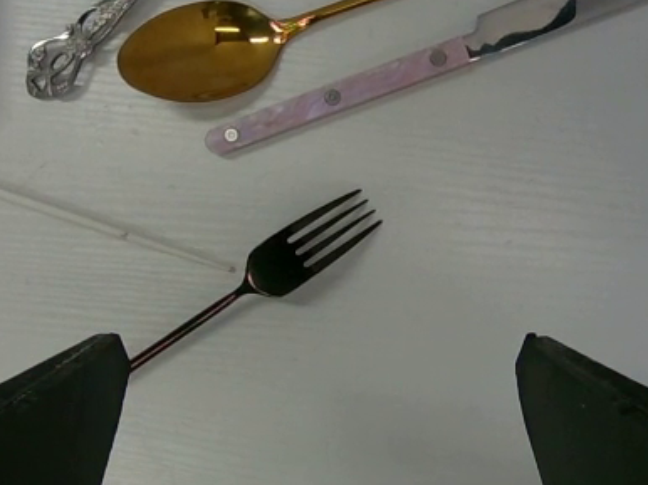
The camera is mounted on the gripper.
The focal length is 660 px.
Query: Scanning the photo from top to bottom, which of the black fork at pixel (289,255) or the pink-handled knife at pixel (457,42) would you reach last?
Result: the black fork
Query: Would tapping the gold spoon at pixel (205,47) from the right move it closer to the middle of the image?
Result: no
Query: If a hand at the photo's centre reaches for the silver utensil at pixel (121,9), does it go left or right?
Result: left
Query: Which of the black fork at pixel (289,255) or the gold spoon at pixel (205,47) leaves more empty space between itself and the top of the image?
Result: the black fork
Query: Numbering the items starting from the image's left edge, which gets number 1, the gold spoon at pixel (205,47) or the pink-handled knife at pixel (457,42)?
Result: the gold spoon
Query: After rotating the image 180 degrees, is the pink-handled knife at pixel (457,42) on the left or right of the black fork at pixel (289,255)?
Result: left
